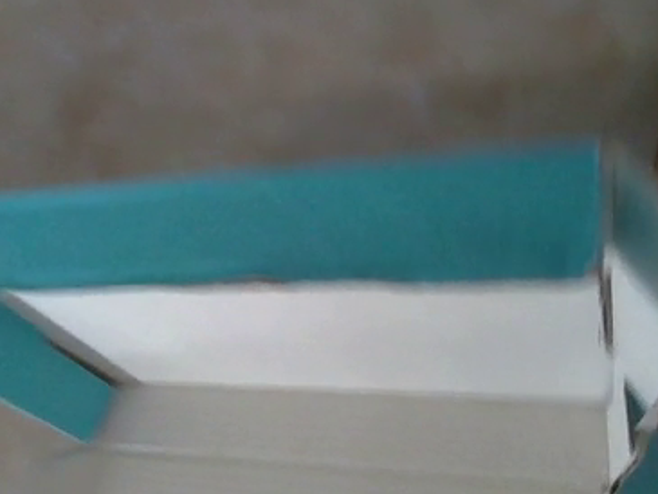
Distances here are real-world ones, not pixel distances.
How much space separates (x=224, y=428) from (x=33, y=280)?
5.05 inches

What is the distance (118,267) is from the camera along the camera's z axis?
0.151m

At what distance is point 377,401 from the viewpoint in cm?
25.2

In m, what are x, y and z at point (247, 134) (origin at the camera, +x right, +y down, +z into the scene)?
(-0.037, -0.051, 0.323)

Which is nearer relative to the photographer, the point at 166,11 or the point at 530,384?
the point at 530,384

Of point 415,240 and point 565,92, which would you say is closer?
point 415,240

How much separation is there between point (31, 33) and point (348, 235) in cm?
35.2

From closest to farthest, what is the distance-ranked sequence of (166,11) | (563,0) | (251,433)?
1. (251,433)
2. (563,0)
3. (166,11)

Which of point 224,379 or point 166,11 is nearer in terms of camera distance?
point 224,379

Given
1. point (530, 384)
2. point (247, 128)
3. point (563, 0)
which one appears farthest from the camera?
point (247, 128)

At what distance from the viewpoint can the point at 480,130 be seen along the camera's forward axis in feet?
0.930

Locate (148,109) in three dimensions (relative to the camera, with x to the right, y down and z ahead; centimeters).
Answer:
(-9.0, -6.9, 35.2)

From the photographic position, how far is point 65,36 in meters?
0.399

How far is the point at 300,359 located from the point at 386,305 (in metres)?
0.054

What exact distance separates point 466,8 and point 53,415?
23.9 centimetres

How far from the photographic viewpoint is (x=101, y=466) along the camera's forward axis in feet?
0.915

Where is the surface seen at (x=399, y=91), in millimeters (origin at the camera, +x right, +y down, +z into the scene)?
(29, -65, 304)

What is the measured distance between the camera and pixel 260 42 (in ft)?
1.129

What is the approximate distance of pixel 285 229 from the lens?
14.1cm

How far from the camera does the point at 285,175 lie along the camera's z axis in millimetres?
146

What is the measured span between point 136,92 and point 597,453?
269 millimetres

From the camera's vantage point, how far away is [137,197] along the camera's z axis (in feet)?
0.517

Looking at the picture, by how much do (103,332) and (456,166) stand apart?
155 mm
